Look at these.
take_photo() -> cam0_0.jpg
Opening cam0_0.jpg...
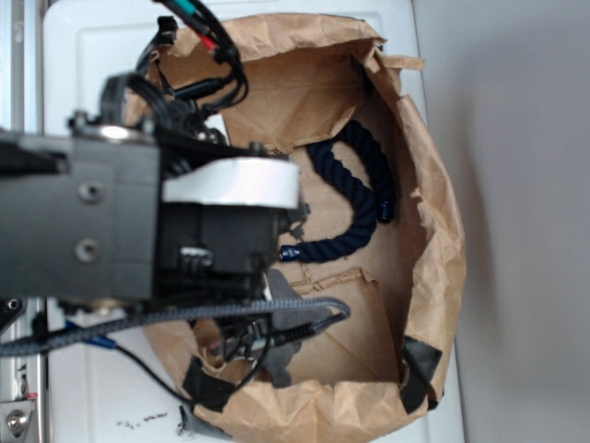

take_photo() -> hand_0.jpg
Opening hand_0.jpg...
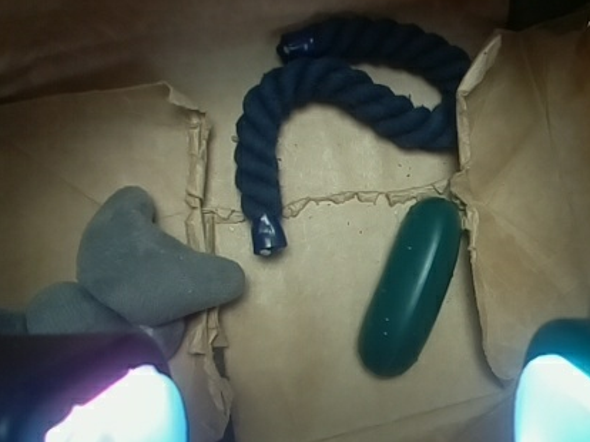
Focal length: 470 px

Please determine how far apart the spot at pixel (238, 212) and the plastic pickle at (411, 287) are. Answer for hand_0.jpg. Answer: 2.9 in.
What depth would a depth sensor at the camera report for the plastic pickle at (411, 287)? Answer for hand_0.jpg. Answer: 6.8 in.
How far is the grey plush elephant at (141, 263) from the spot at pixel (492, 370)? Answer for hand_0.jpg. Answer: 5.3 in.
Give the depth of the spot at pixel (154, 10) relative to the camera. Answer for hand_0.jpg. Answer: 7.2 in.
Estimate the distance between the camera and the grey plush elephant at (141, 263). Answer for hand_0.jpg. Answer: 6.1 in.
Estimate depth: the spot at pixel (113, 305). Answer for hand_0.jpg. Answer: 6.0 in.
